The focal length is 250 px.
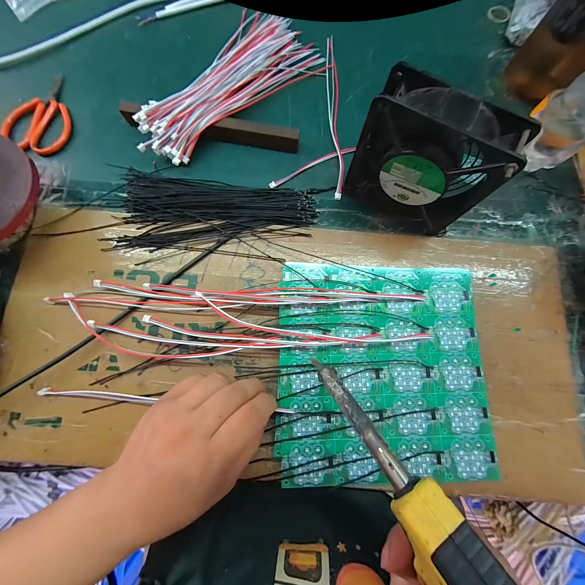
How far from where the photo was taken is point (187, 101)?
0.291m

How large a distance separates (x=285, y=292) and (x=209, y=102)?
0.251m

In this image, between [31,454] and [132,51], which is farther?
[132,51]

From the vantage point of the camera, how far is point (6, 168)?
244mm

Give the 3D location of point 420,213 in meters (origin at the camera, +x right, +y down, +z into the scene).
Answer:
(0.139, -0.086, 0.267)

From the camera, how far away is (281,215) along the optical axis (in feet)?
0.916

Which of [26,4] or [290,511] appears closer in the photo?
[290,511]

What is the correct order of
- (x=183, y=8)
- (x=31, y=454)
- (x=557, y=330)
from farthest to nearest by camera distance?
(x=183, y=8) → (x=557, y=330) → (x=31, y=454)

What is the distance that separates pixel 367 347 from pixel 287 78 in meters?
0.358

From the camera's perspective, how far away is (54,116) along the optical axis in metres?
0.313

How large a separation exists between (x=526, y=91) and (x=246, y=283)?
440 millimetres

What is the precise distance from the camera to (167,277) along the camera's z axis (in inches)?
10.57

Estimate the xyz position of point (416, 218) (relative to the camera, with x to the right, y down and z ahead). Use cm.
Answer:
(13.7, -8.3, 27.4)

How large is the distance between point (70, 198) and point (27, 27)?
29.3 cm

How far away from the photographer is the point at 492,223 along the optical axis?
294 mm

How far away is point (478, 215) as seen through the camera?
0.971ft

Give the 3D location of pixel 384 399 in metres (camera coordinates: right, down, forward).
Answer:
(0.088, 0.103, 0.237)

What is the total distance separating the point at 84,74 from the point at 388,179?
0.420m

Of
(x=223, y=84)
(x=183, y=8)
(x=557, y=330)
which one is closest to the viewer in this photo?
(x=557, y=330)

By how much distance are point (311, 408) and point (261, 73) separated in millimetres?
413

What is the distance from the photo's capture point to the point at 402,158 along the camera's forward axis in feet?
0.712

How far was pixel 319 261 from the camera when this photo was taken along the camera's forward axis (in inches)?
10.86

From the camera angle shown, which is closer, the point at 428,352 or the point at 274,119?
the point at 428,352
